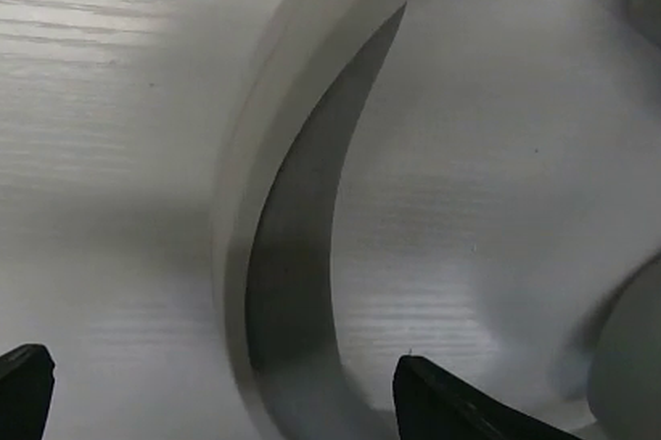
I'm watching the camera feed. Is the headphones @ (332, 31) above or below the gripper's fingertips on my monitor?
Above.

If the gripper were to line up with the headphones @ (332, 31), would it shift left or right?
Right.

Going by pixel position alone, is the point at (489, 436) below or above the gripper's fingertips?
Below.

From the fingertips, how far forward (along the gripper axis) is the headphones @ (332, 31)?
3.4 centimeters.

